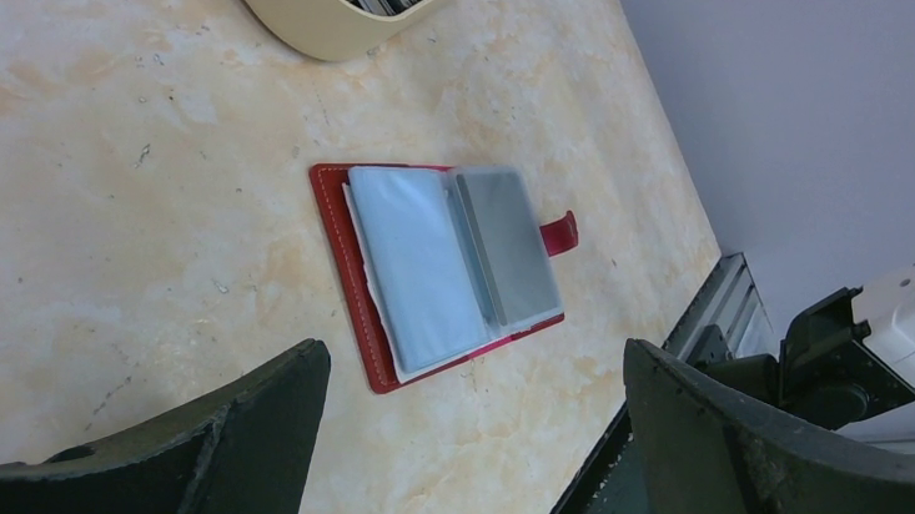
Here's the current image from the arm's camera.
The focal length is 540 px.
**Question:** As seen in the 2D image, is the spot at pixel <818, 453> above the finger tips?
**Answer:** No

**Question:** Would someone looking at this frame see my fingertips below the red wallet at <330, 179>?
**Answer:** Yes

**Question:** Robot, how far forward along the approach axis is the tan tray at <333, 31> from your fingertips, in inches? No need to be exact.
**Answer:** 6 inches

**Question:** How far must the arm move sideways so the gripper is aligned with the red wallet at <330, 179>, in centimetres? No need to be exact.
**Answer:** Left by 6 centimetres

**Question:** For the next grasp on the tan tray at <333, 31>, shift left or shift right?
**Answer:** Left

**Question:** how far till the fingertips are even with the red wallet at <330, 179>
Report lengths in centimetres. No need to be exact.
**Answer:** 11 centimetres

